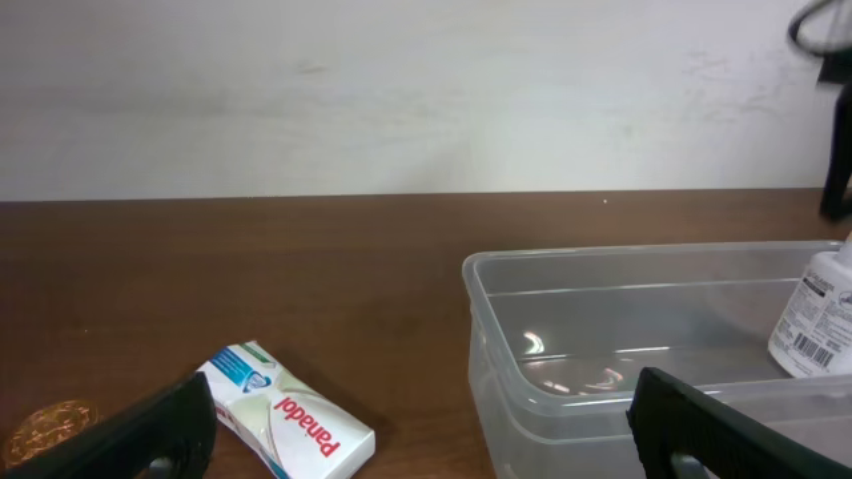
Exercise: find the lateral displacement from the fingertips to the container located at <590, 313>.
a. 12.4 centimetres to the left
b. 12.4 centimetres to the right
Answer:
b
Along the approach direction, how far must the gripper still advance to reach the white bottle located at <812, 334>?
a. 10.8 centimetres
b. 31.1 centimetres
c. 18.4 centimetres
Answer:
c
Would you need to slide right to line up with the white bottle located at <812, 334>?
a. No
b. Yes
Answer:
b
Along the approach vector, what's the offset from the TCP to the container located at <590, 313>?
a. 43.5 centimetres
b. 19.9 centimetres
Answer:
b
